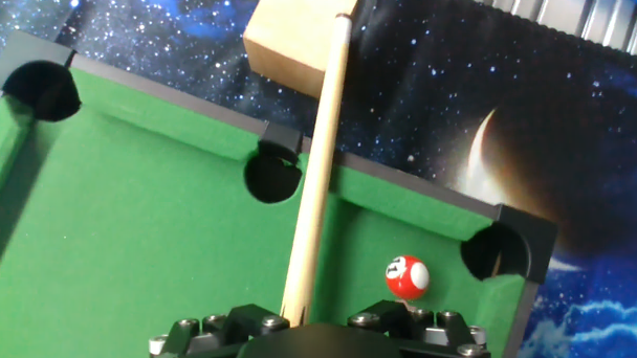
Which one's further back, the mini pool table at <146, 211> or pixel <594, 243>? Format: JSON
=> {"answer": "pixel <594, 243>"}
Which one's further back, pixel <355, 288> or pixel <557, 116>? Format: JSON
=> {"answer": "pixel <557, 116>"}
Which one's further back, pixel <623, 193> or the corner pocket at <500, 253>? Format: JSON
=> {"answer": "pixel <623, 193>"}
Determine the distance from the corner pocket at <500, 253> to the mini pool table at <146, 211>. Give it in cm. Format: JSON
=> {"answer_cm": 22.2}
